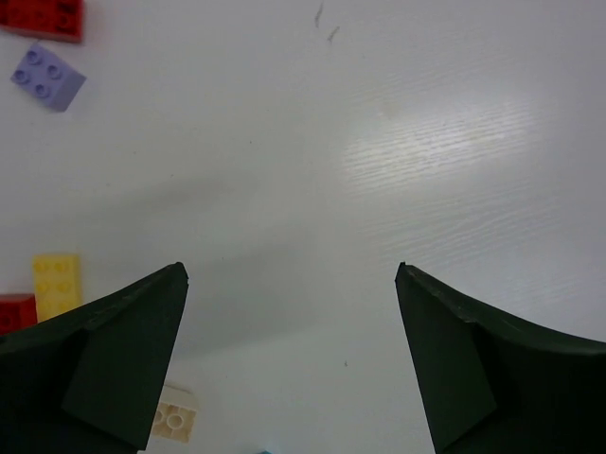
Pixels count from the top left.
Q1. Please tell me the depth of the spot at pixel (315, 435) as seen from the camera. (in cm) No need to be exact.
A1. 31 centimetres.

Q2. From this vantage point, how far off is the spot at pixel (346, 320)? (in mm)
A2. 301 millimetres.

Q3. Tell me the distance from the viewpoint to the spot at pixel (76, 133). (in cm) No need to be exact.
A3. 28 centimetres.

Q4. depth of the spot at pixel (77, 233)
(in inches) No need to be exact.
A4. 11 inches.

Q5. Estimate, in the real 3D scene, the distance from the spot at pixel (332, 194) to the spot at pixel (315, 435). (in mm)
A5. 204 millimetres.

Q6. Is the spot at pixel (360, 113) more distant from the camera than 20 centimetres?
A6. Yes.

